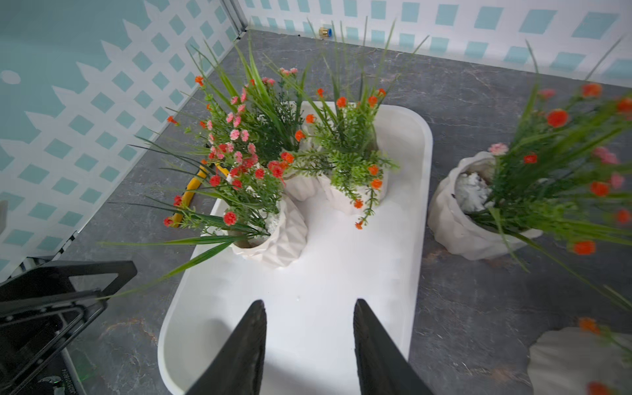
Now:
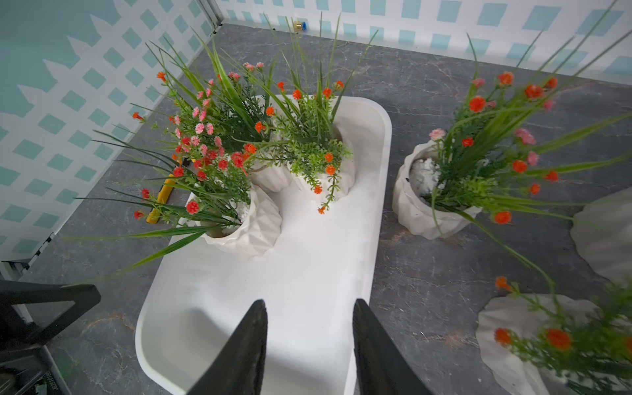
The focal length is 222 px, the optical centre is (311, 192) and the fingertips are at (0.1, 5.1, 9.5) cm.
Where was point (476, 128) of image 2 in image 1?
[542, 144]
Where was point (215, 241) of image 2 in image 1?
[243, 252]
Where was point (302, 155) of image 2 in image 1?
[340, 166]
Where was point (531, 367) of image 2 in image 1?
out of view
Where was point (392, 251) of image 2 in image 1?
[428, 271]
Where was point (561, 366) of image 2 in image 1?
out of view
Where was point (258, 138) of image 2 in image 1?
[288, 145]
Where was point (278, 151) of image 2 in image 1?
[313, 160]
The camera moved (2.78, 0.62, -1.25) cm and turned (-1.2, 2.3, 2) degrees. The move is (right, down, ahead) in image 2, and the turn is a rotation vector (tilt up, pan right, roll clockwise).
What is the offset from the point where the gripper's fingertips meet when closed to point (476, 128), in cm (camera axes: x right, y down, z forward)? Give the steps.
In image 1: (542, 144)
Lens distortion: small
With the camera's turn undone = (542, 144) rotated by (1.2, -2.3, -2) degrees = (523, 133)
Shift in x = 523 - 476 = 47 px
Pixels from centre = 523 - 311 = 212 px
Depth = (focal length * move right - pixels from centre * move ahead) / shift = (222 * 2.78 - 212 * (-1.25)) / 47 = (617.16 - (-265)) / 47 = 882.16 / 47 = 18.8 cm
Right of the camera ≈ 14.1 cm
Down from the camera ≈ -5.0 cm
Offset = (right, down, depth) - fingertips = (14.1, -5.0, 18.8) - (0.1, 5.1, 9.5) = (14.0, -10.1, 9.3) cm
Between the fingers? no
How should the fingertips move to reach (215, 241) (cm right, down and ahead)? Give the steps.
In image 1: (243, 252)
Lens distortion: small
With the camera's turn undone = (243, 252) rotated by (1.2, -2.3, -2) degrees = (236, 250)
Shift in x = 236 - 215 = 21 px
Pixels from centre = 236 - 311 = -75 px
Depth = (focal length * move right - pixels from centre * move ahead) / shift = (222 * 2.78 - (-75) * (-1.25)) / 21 = (617.16 - 93.75) / 21 = 523.41 / 21 = 24.9 cm
Right of the camera ≈ -10.8 cm
Down from the camera ≈ 5.2 cm
Offset = (right, down, depth) - fingertips = (-10.8, 5.2, 24.9) - (0.1, 5.1, 9.5) = (-10.9, 0.1, 15.4) cm
Between the fingers? no
